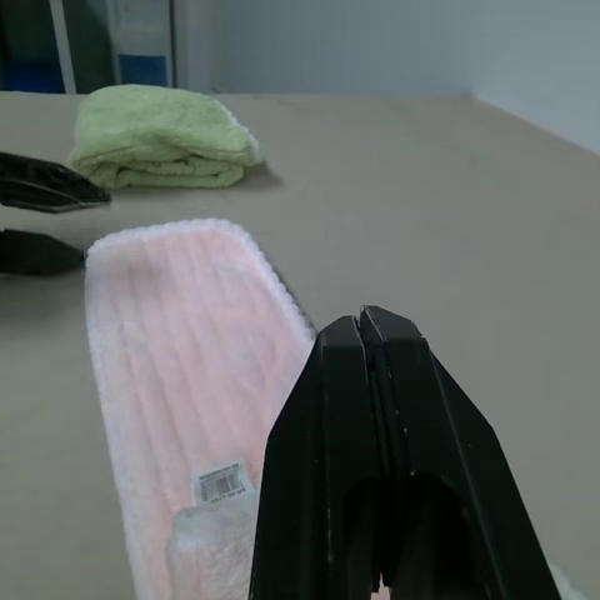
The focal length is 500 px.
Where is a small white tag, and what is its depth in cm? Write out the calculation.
Location: (224, 481)
Edge pixels: (192, 492), (247, 475)
Span in pixels = √((247 − 192)² + (492 − 475)²) = 58 px
True span ≈ 2.3 cm
Distance from the camera = focal length × true span ÷ span in pixels = 500 × 2.3 ÷ 58 = 19.8 cm
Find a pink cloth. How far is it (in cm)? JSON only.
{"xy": [201, 338], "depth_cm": 27.5}
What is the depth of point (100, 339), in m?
0.271
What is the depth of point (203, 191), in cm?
45.0
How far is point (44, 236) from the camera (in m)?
0.313
